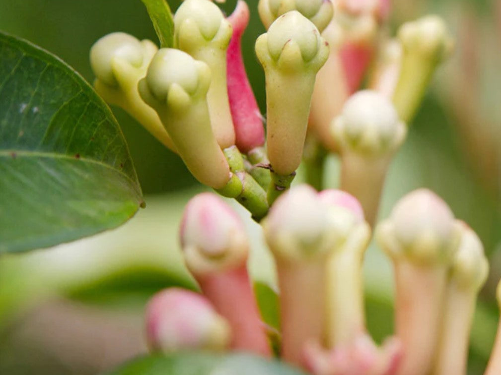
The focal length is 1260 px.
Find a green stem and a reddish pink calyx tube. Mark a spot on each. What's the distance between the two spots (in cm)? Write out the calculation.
Green stem: at (244, 186), depth ≈ 11.2 cm
Reddish pink calyx tube: at (242, 87), depth ≈ 11.5 cm
Difference across the image ≈ 0.9 cm
Depth difference = 11.5 − 11.2 = 0.3 cm
Total distance = √(difference across the image² + depth difference²) = √(0.9² + 0.3²) = 0.9 cm
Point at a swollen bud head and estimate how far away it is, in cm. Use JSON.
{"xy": [184, 322], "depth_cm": 10.1}
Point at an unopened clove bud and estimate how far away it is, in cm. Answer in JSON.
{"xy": [418, 277], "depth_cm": 10.5}
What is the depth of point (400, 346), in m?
0.105
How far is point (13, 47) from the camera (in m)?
0.107
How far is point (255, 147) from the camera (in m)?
0.115
